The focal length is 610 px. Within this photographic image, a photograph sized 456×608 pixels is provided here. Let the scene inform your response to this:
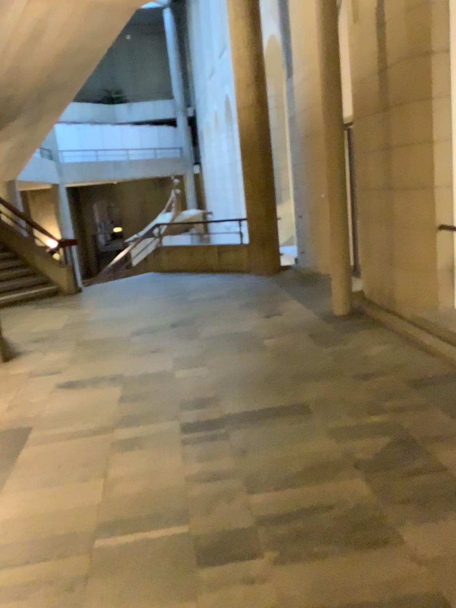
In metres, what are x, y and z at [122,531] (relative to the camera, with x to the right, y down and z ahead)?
(-0.51, 1.09, 2.90)

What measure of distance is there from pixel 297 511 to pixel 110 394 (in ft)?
7.87

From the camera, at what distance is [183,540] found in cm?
278

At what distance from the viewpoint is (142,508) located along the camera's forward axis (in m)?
3.10

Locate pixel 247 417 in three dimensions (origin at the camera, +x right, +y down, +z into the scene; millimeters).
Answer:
(134, 779, 4163)

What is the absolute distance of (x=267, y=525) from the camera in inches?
111

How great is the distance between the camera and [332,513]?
2.87 meters

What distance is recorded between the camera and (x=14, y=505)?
3.28 meters

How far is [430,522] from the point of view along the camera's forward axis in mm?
2706

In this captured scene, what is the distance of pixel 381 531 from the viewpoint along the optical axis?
2685 millimetres

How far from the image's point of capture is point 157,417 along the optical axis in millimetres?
4340

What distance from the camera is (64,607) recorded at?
7.85ft

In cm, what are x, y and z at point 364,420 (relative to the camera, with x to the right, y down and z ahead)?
(88, 75, 393)
